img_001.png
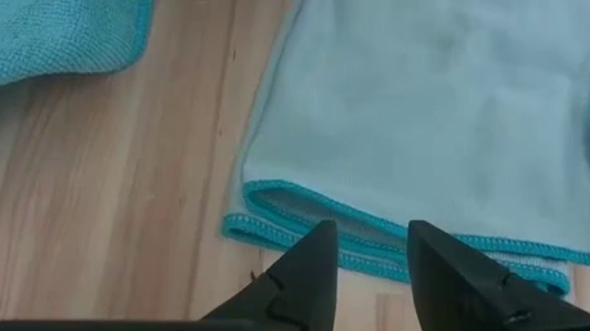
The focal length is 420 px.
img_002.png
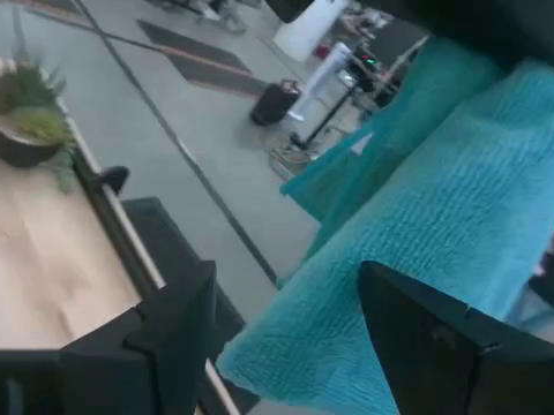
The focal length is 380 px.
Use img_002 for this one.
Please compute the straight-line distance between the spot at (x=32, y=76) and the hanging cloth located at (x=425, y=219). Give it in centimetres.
Straight line: 54.2 centimetres.

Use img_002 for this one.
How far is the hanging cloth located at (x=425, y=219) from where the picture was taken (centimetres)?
Its depth is about 11.1 centimetres.

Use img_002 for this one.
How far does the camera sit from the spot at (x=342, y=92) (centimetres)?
Around 394.1 centimetres.

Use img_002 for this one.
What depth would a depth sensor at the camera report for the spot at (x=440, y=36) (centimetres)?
Close to 11.7 centimetres.

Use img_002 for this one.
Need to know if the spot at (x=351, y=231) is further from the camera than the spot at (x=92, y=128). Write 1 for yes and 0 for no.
0

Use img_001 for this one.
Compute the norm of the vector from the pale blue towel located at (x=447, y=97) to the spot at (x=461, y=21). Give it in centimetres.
The distance is about 4.8 centimetres.

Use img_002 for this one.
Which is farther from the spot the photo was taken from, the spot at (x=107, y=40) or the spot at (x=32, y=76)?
I'd go with the spot at (x=107, y=40).

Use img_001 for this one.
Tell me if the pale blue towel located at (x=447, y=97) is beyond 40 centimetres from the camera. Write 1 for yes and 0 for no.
0

